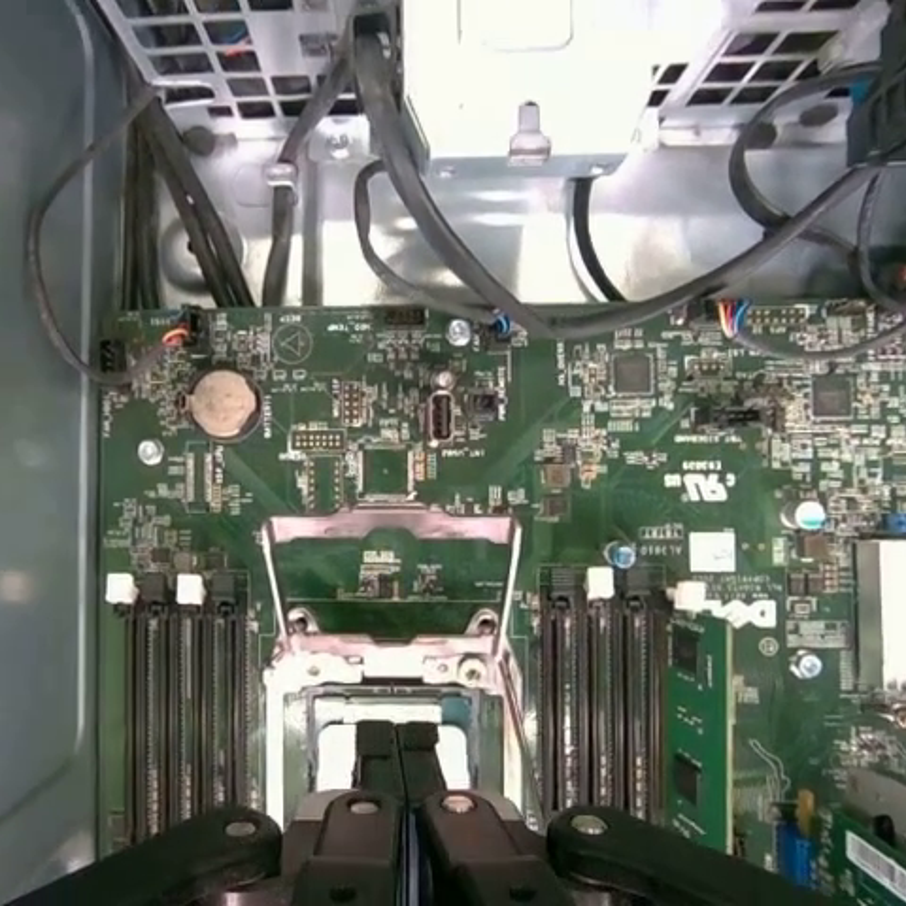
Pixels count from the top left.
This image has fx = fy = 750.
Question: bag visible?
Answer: No

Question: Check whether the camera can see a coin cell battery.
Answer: Yes

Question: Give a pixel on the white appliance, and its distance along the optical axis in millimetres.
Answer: I can't see the white appliance here.

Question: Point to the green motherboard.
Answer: x=604, y=474

